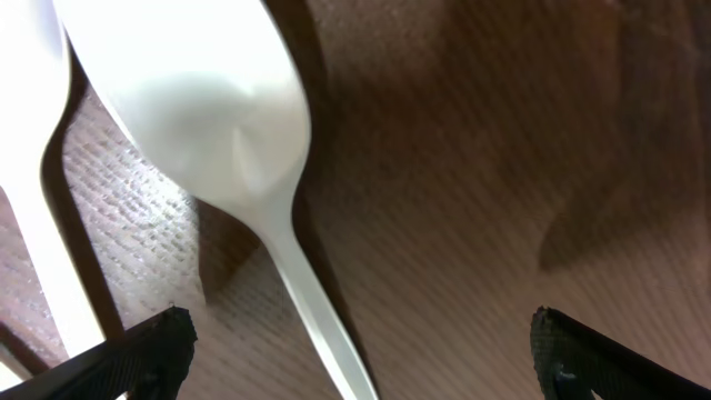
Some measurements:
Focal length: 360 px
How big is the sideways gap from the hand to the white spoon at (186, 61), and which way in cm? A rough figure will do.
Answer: The off-center distance of the white spoon at (186, 61) from the gripper centerline is 3 cm left.
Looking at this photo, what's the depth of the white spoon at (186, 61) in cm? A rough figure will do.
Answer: The white spoon at (186, 61) is at a depth of 7 cm.
